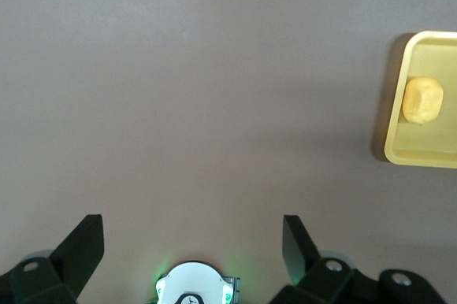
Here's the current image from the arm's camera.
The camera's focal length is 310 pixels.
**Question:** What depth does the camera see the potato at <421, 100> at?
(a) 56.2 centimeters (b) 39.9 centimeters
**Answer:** a

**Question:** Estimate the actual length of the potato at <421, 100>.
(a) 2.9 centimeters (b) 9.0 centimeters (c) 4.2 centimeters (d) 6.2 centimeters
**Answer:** b

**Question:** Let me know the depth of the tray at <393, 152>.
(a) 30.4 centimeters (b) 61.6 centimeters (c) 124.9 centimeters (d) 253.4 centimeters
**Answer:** b

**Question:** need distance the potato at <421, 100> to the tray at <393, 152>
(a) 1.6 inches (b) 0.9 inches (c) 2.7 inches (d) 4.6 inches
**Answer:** d

